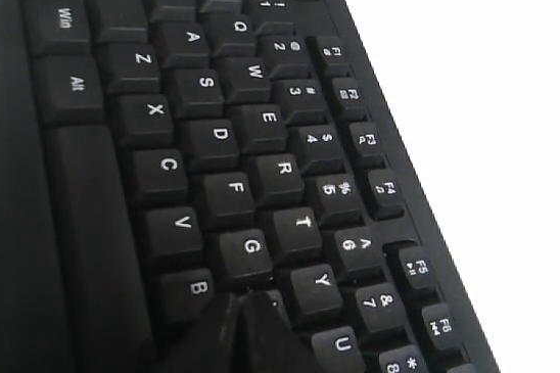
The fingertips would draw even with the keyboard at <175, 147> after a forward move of 49 mm.
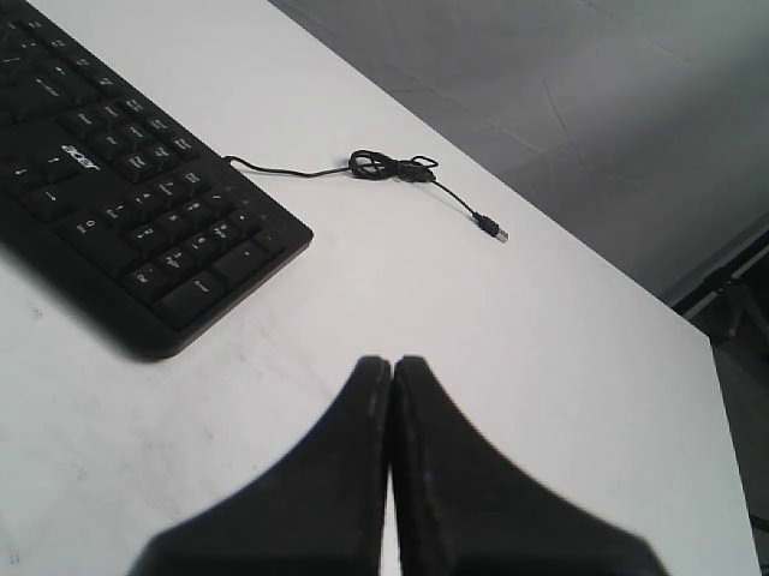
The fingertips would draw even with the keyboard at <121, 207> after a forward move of 186 mm.
